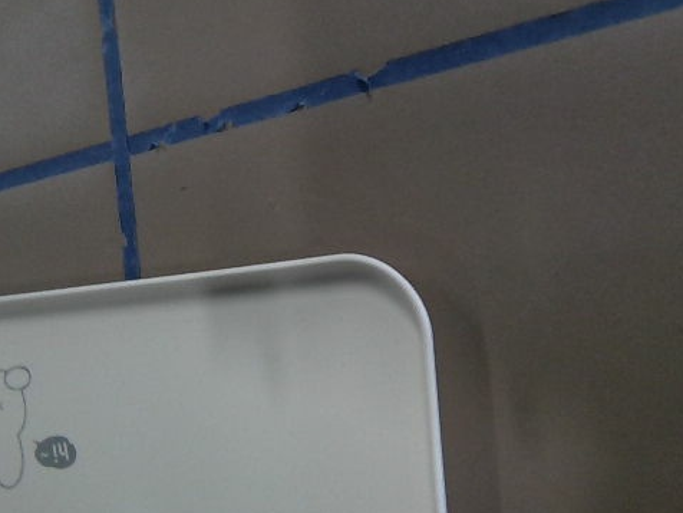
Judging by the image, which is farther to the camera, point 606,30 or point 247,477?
point 247,477

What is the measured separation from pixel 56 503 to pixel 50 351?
76mm

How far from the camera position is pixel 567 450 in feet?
0.767

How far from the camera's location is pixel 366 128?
0.274 metres

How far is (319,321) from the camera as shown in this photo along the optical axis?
0.904 feet

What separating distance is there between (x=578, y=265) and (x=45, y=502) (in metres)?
0.281

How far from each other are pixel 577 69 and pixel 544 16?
0.024 metres

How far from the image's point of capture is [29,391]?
0.341 m

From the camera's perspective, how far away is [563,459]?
23.4 cm

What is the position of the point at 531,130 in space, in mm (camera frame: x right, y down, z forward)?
(70, -46, 246)

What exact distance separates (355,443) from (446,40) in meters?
0.163

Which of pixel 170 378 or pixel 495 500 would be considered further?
pixel 170 378

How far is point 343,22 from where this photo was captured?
0.281 meters

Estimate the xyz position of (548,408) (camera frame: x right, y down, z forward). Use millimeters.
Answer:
(75, 55, 237)

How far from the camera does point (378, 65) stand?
0.273 meters

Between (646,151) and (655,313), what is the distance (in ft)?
0.183

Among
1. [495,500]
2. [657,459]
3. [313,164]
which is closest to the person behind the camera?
[657,459]

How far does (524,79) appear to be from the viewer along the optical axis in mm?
249

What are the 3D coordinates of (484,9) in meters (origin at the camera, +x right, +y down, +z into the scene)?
(0.054, -0.094, 0.256)

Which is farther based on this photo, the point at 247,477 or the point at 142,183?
the point at 142,183

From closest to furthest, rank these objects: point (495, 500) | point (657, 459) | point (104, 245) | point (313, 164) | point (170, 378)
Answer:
point (657, 459)
point (495, 500)
point (313, 164)
point (170, 378)
point (104, 245)

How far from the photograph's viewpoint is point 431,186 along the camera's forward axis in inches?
10.27

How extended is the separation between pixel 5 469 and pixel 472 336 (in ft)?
0.849
